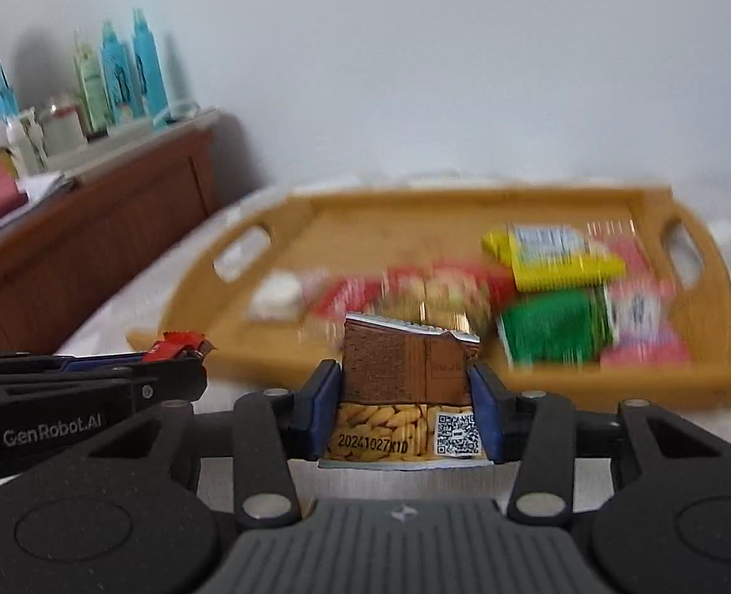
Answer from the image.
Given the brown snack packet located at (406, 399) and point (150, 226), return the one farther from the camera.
point (150, 226)
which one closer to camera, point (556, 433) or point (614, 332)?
point (556, 433)
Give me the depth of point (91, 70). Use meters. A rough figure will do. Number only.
0.62
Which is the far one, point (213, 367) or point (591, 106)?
point (591, 106)
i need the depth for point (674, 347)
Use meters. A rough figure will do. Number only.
0.19
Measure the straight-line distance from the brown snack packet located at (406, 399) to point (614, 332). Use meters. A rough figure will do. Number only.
0.12
